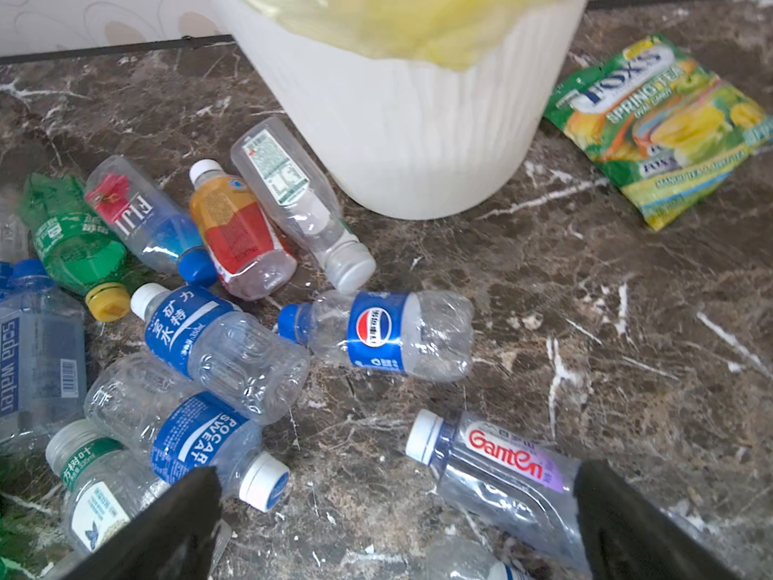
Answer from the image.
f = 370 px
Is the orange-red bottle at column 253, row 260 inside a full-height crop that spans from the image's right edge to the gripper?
no
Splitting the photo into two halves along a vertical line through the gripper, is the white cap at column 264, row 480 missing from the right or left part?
right
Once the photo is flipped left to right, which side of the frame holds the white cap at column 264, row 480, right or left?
right
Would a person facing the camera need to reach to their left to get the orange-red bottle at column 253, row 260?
no
